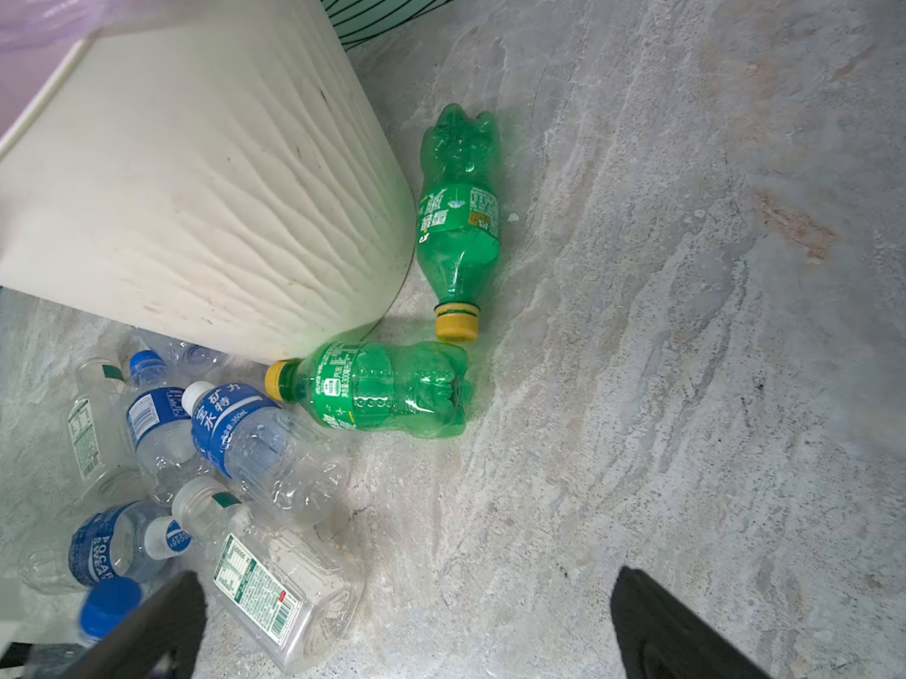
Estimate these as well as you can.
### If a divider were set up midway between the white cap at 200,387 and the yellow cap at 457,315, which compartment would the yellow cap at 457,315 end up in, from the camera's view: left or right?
right

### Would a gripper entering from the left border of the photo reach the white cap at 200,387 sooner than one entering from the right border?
yes

